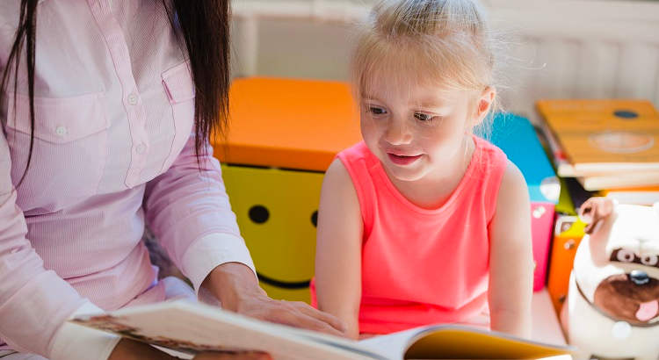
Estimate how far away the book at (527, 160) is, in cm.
136.3
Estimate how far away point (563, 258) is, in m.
1.282
